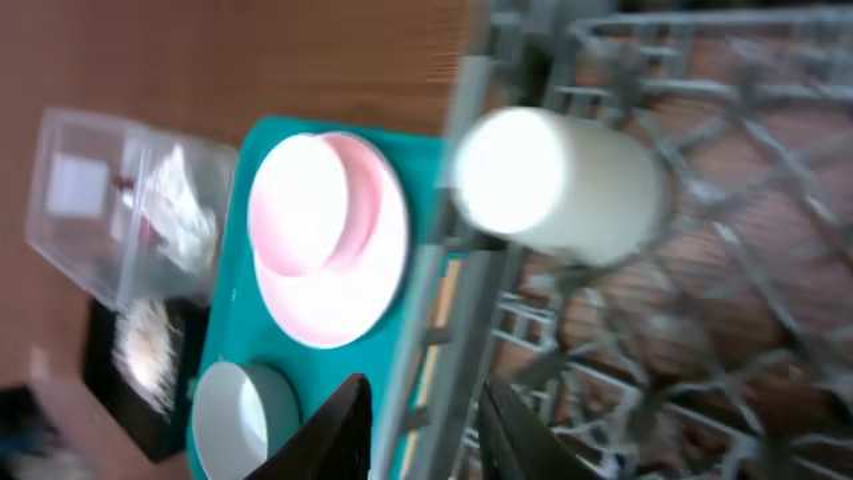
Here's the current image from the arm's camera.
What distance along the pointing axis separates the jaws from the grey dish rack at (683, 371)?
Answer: About 114 mm along the axis.
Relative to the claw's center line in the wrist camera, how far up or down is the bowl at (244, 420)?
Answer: Should be 279 mm down.
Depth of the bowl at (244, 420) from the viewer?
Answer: Approximately 437 mm.
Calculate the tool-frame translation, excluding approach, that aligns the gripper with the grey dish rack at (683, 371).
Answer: Go 142 mm right and 93 mm down.
